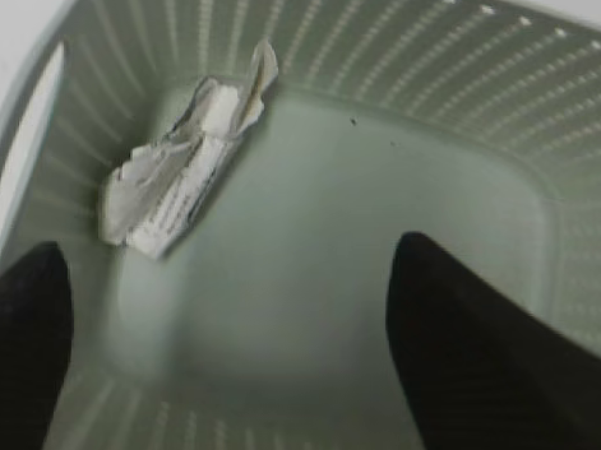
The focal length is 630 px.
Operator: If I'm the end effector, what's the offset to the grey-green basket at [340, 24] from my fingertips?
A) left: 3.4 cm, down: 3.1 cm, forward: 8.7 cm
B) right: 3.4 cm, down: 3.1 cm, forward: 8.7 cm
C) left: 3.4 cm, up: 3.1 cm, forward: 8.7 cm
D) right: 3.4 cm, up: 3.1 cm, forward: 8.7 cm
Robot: D
